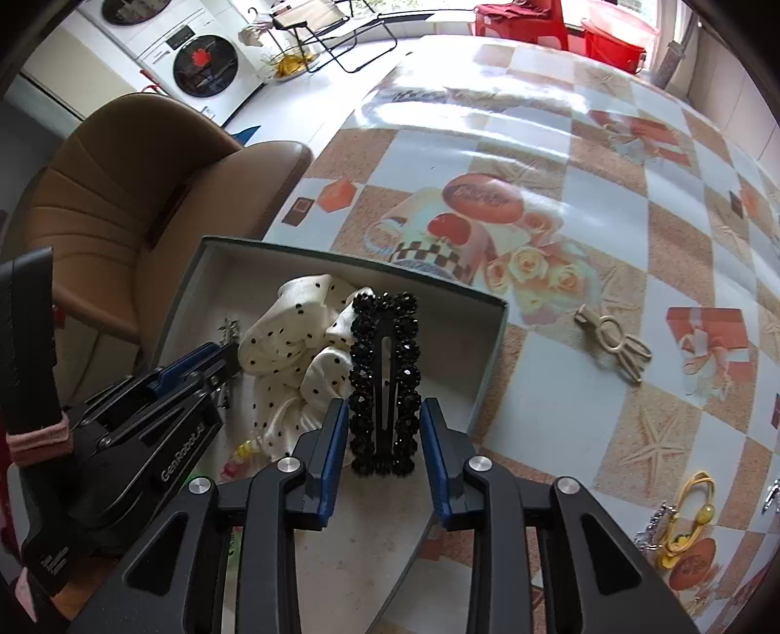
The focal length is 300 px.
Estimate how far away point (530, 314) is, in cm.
14.3
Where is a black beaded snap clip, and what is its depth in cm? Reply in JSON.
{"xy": [383, 450], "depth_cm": 11.6}
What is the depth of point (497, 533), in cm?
5.1
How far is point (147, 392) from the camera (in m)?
0.138
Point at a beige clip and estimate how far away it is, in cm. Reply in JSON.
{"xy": [632, 353], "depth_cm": 11.8}
